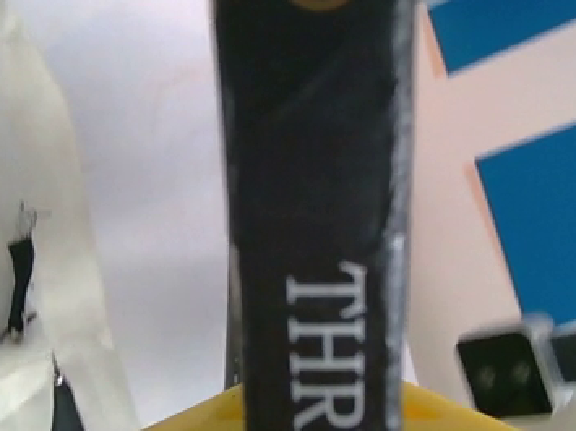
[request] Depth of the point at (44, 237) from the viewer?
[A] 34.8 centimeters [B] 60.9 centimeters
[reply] A
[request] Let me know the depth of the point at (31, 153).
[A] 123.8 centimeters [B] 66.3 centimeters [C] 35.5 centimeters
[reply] C
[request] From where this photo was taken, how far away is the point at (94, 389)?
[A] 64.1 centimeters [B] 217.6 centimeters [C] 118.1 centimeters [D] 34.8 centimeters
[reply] D
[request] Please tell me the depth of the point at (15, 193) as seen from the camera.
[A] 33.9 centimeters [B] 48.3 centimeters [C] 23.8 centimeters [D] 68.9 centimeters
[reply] A
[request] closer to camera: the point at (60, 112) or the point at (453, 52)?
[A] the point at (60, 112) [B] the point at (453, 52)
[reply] A
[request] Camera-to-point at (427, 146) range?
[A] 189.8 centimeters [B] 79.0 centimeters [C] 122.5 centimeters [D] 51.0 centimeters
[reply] B
